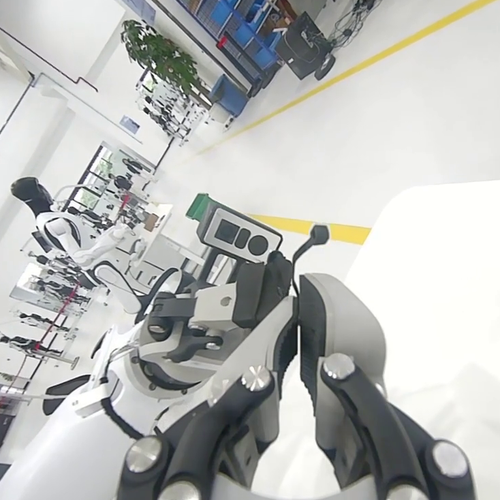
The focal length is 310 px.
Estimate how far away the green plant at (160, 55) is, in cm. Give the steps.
True size ≈ 52.1 cm
Edges: (151, 70), (171, 40)
Size in pixels = √((171 - 151)² + (70 - 40)²) = 36 px
Distance = focal length × true size / size in pixels = 310 × 52.1 / 36 = 448.6 cm
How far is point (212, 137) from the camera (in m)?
5.259
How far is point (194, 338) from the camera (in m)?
0.162
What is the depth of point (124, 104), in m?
5.967
